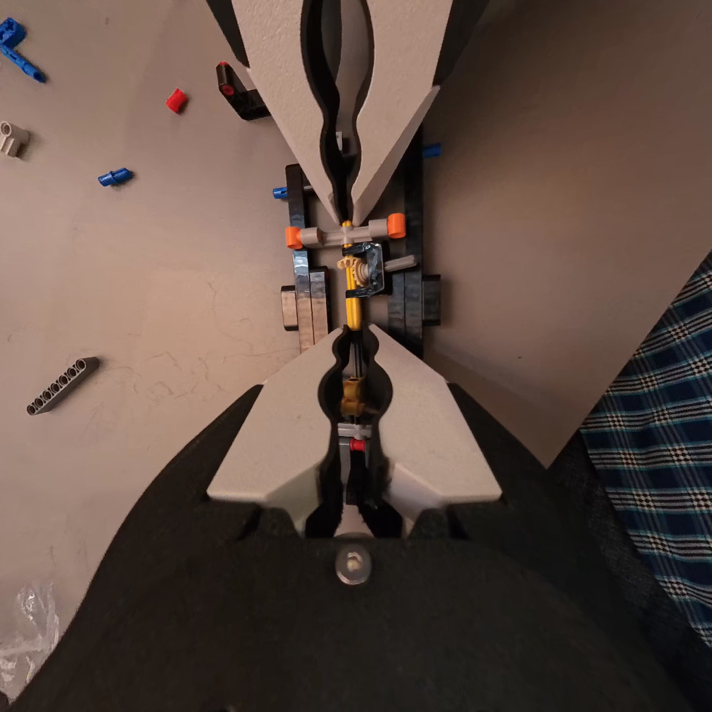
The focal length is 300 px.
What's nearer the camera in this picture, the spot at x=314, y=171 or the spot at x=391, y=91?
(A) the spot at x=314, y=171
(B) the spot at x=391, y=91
(B) the spot at x=391, y=91
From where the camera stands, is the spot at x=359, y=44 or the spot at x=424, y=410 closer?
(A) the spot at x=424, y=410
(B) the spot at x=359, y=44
(A) the spot at x=424, y=410
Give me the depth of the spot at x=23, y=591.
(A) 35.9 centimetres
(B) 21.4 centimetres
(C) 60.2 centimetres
(B) 21.4 centimetres
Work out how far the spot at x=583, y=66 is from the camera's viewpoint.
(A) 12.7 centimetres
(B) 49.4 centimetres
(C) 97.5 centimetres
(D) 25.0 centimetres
(A) 12.7 centimetres
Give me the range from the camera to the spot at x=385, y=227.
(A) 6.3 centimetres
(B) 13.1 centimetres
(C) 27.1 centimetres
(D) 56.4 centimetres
(B) 13.1 centimetres
